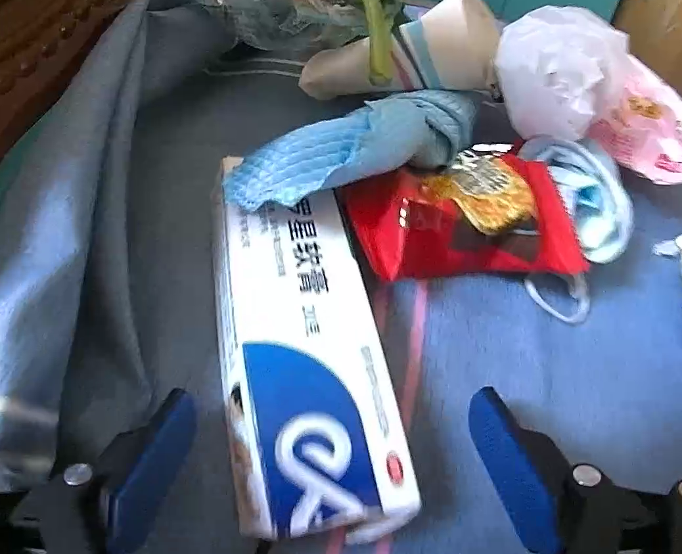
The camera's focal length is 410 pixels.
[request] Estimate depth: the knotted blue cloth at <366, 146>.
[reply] Approximately 5.0 in
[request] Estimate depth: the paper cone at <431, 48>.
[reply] Approximately 5.8 in
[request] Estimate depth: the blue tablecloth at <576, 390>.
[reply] Approximately 5.0 in
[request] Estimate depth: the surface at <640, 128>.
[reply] Approximately 6.3 in
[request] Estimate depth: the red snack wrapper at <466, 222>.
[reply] Approximately 5.0 in
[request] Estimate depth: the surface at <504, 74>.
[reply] Approximately 5.1 in
